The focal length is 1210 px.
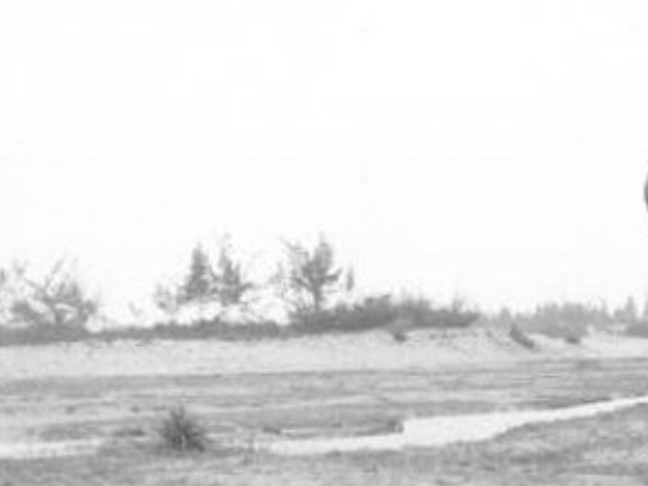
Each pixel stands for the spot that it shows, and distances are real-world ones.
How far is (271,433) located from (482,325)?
2162 centimetres

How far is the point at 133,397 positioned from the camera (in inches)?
796

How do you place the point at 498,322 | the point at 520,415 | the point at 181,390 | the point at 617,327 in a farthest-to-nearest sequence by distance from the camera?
1. the point at 617,327
2. the point at 498,322
3. the point at 181,390
4. the point at 520,415

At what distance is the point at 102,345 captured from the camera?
2990 cm

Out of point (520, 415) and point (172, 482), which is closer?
point (172, 482)

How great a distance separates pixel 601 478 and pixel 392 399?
407 inches

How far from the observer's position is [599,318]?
49966mm

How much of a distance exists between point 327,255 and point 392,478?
2915 centimetres

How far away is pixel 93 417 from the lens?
1649cm

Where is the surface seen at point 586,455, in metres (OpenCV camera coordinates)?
(2.28, 1.85, 10.34)

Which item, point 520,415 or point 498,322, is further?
point 498,322

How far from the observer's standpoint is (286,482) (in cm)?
884

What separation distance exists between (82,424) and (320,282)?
73.9 ft

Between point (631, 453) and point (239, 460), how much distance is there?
3.41 metres

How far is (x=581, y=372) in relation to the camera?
26321mm

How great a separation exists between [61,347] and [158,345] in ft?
7.65

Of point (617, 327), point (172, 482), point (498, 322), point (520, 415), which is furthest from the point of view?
point (617, 327)

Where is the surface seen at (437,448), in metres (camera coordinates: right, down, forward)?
(1.04, 1.89, 11.00)

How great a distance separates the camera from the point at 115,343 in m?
30.3

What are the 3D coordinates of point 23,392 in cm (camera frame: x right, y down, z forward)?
(-529, 266, 2200)

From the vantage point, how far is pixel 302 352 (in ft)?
101

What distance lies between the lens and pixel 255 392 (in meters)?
20.9
